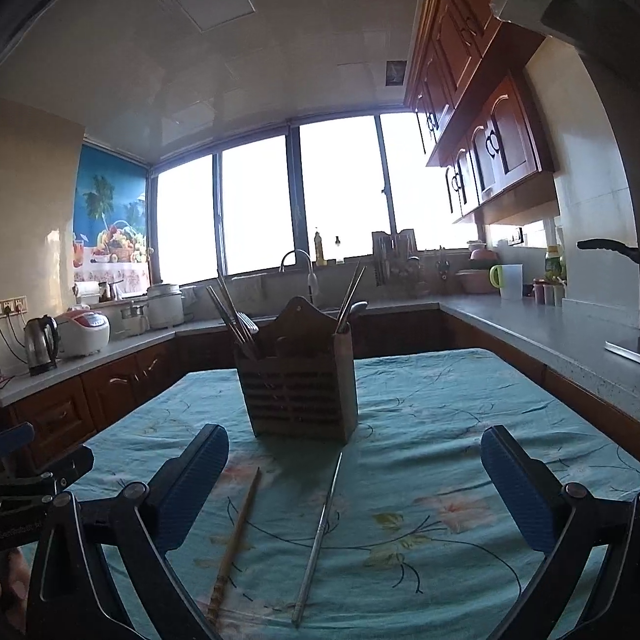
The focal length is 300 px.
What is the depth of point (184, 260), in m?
2.17
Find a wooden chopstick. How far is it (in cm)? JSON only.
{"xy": [227, 559], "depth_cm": 18.0}
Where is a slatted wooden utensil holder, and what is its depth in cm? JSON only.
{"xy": [298, 394], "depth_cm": 37.2}
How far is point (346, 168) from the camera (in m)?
2.00
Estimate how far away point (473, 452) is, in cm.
30.3
